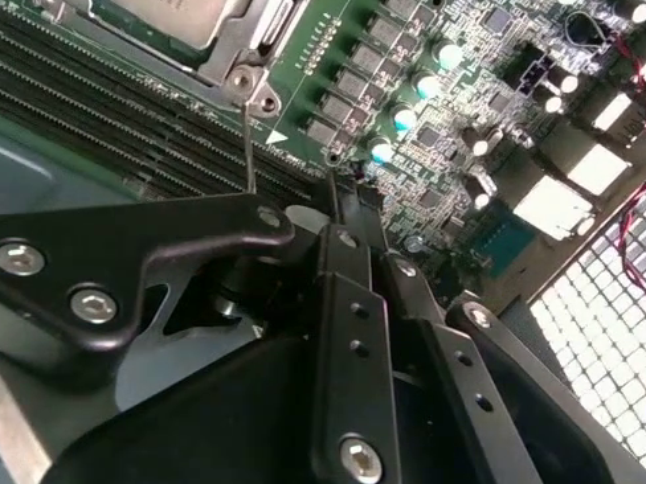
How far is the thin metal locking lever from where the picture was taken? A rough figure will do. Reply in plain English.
It's roughly 8 in from the lens.
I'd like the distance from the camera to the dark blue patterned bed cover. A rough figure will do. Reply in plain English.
No dark blue patterned bed cover in view, so I can't say.
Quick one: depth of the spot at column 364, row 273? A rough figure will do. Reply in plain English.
Maybe 5 in.
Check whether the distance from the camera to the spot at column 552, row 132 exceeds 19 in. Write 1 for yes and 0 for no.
0
